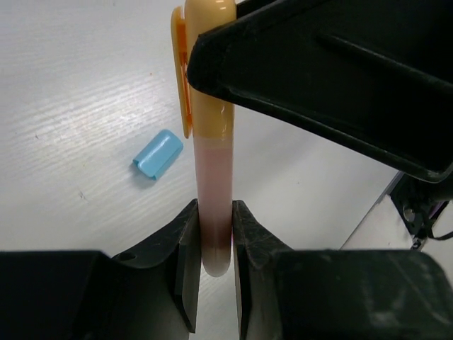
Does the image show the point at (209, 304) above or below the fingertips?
Below.

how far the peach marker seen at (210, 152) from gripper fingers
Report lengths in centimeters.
Roughly 5.9 centimeters.

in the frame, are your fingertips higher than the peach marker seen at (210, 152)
No.

